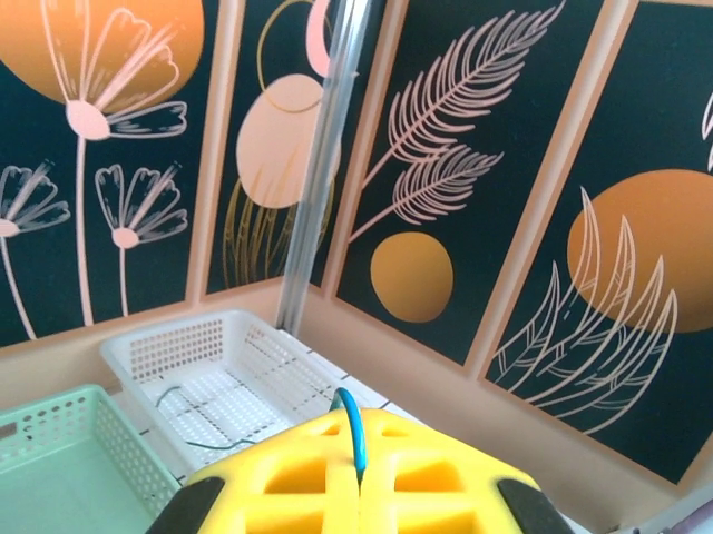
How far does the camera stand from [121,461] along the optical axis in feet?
1.814

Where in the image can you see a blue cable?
[358, 435]

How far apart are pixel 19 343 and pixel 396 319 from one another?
60.8 cm

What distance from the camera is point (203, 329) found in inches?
30.04

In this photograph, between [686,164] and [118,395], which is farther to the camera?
[118,395]

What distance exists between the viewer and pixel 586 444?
27.72 inches

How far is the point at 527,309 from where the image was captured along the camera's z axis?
2.387 feet

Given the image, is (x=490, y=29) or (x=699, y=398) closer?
(x=699, y=398)

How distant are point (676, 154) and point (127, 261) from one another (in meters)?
0.785

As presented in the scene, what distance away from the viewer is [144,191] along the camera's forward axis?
636 mm

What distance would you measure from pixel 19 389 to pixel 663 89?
0.957 meters

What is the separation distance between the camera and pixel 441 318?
823 millimetres

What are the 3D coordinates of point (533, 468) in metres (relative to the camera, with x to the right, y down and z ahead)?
(0.310, 0.346, 0.758)

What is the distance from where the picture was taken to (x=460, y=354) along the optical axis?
81.1 cm

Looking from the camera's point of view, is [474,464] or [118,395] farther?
[118,395]

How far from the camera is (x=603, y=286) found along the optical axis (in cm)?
65.7

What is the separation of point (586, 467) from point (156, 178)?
81.1cm

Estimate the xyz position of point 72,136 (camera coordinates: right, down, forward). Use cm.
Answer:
(-34.3, -16.3, 53.2)
